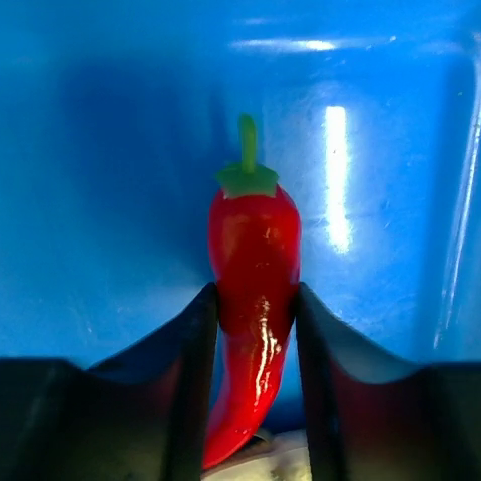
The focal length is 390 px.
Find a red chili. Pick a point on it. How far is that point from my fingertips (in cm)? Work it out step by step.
Where the fingertips would meet: at (252, 283), depth ≈ 14.9 cm
Red chili: at (254, 241), depth ≈ 11.3 cm
Ahead = object depth − fingertip depth = 11.3 − 14.9 = -3.6 cm
Right of the fingertips ≈ 0.1 cm
Down from the fingertips ≈ -1.6 cm
Total distance = √(ahead² + right² + down²) = √((-3.6)² + 0.1² + (-1.6)²) = 3.9 cm
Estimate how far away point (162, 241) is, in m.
0.14
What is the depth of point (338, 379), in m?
0.06
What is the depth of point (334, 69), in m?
0.13
